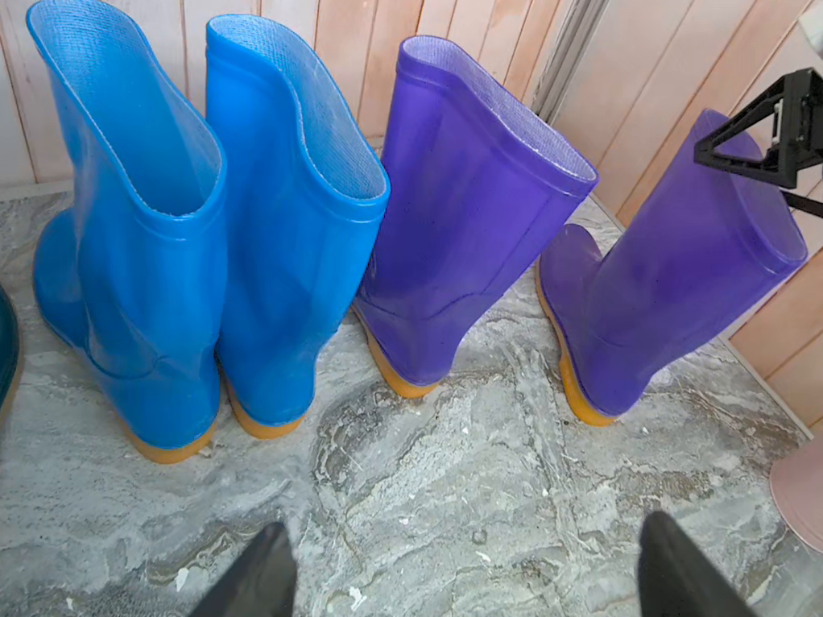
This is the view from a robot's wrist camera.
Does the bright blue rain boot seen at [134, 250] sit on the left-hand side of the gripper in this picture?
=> yes
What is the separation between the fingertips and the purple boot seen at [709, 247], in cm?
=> 36.2
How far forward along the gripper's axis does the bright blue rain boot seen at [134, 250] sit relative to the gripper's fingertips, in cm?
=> 15.8
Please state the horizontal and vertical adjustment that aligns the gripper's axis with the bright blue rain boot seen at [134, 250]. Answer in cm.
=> left 15.4, down 3.3
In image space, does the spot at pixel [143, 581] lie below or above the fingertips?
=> below
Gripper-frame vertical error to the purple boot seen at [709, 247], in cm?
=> down 10.6
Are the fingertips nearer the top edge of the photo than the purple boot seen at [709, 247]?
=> no
